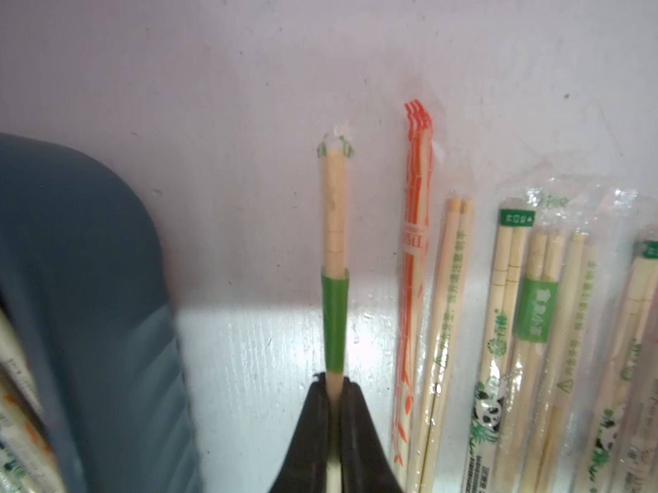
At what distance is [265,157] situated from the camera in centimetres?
10.6

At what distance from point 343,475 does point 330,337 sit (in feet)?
0.133

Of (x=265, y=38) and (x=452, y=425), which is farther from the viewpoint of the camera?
(x=452, y=425)

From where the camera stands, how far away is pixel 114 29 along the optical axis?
9.8cm

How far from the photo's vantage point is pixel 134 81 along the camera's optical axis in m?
0.101

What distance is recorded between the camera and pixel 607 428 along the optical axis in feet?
0.430

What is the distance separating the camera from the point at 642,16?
0.096 meters

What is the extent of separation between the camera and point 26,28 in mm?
98

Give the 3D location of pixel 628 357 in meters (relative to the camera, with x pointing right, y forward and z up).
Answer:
(0.134, 0.123, -0.046)

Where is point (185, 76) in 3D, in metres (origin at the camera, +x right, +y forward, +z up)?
(-0.053, 0.101, 0.059)

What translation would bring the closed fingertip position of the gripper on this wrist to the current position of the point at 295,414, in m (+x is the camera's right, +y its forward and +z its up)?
(-0.017, 0.035, -0.025)

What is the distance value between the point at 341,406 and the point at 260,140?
0.296ft

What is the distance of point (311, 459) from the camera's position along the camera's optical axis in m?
0.062

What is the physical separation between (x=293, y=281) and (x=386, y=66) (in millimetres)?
85

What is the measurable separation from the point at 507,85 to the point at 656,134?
6.2 centimetres

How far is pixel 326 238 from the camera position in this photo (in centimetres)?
10.8

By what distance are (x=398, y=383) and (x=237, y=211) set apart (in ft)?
0.329

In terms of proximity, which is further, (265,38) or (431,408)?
(431,408)

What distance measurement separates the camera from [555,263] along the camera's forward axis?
0.372 feet

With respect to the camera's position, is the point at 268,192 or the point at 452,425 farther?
the point at 452,425

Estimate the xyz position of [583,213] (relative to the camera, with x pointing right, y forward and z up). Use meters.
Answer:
(0.103, 0.111, 0.013)

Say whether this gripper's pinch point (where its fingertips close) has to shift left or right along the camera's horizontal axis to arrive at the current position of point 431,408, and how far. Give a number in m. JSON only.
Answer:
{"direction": "right", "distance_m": 0.047}

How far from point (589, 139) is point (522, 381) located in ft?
0.326

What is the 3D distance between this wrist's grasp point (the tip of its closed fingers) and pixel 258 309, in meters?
0.046

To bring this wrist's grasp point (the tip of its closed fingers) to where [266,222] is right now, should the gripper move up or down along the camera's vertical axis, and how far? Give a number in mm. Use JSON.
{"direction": "up", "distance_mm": 58}
